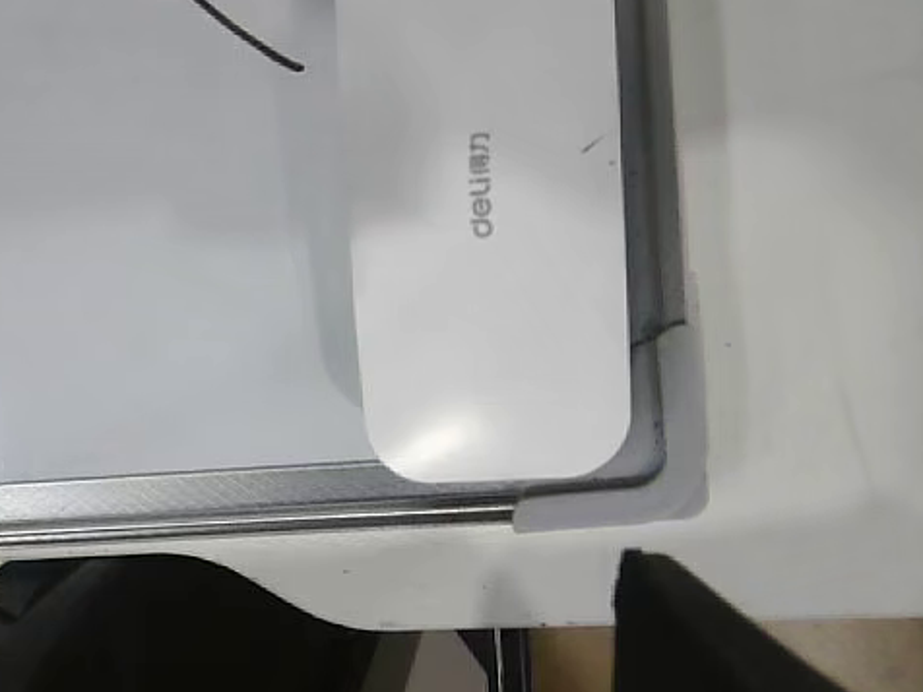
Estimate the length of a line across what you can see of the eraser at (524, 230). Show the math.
Real size: about 5.9 cm
Edges: (351, 238), (622, 227)
Apparent size = sqrt((622 - 351)^2 + (238 - 227)^2) = 271 px
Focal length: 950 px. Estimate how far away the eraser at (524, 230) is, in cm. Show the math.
Depth = focal length * real size / apparent size = 950 * 5.9 / 271 = 20.7 cm
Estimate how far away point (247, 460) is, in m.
0.253
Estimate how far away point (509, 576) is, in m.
0.257
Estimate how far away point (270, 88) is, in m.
0.244
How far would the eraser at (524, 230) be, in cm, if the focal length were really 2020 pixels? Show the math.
Depth = focal length * real size / apparent size = 2020 * 5.9 / 271 = 44.0 cm
